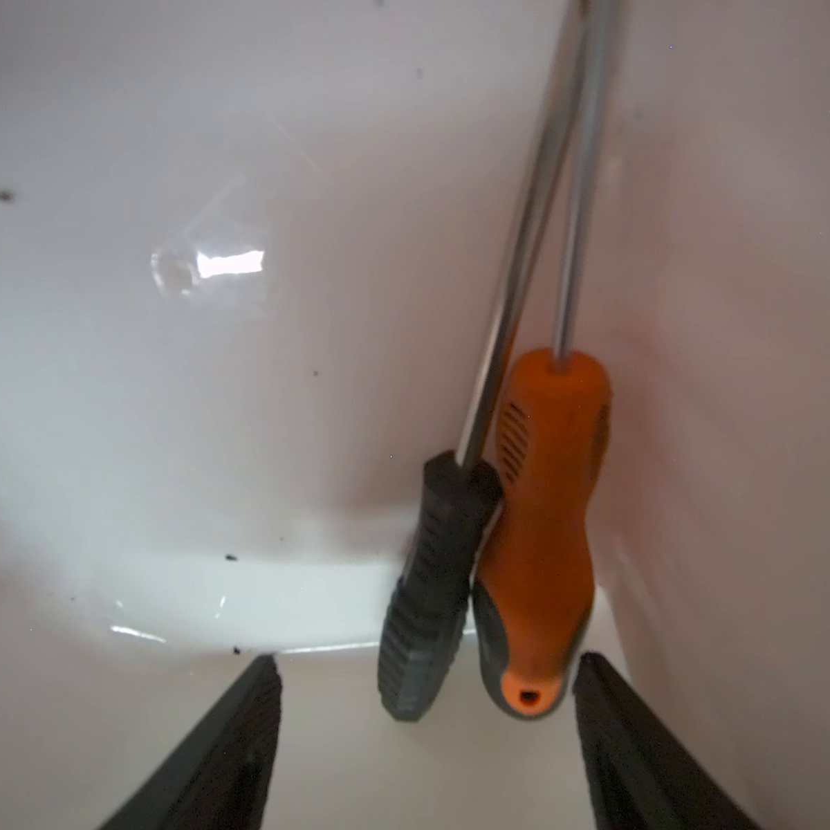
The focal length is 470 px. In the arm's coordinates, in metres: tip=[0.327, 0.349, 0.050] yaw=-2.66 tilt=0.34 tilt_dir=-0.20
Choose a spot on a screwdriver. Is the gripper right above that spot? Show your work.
Screwdriver: pixel (536, 572)
Spot straight below the gripper: (456, 640)
Error right in the image ≈ 0.016 m
Error up in the image ≈ 0.021 m
Image right, in the arm's axes = (cos(yaw), sin(yaw)) = (cos(-2.66), sin(-2.66)) = (-0.886, -0.463)
Image up, in the arm's axes = (-sin(yaw), cos(yaw)) = (0.463, -0.886)
Move = error right × image right + error up × image up = 0.016 × (-0.886, -0.463) + 0.021 × (0.463, -0.886) = (-0.004, -0.026) m
New position = tip + move = (0.327, 0.349) + (-0.004, -0.026) = (0.323, 0.323) m
Distance to move = √((-0.004)² + (-0.026)²) = 0.026 m
Lined up (within 0.02 m)? 0.026 ≥ 0.02, so no
